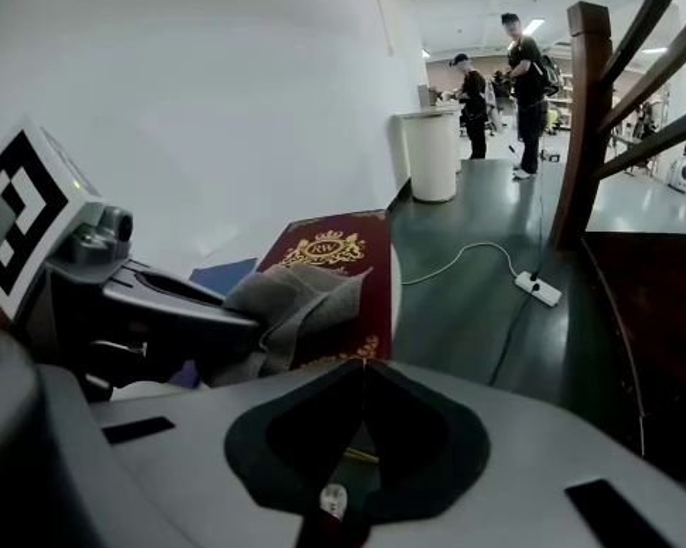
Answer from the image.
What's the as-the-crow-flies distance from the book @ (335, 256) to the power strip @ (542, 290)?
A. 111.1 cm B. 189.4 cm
A
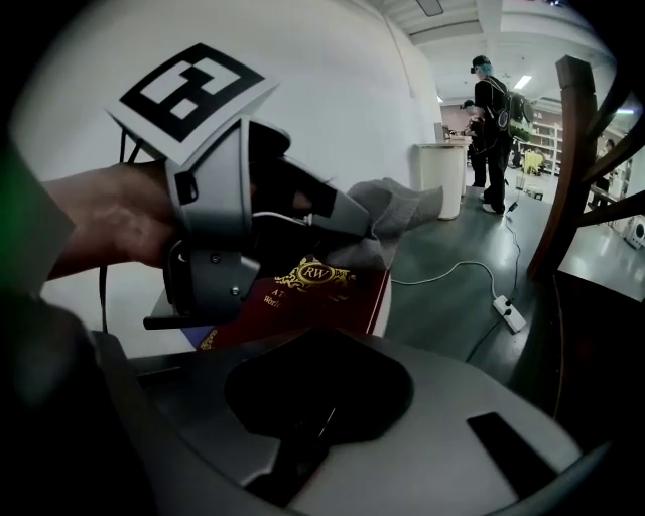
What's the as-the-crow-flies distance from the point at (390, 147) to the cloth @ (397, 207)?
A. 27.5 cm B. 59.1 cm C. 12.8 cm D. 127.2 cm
D
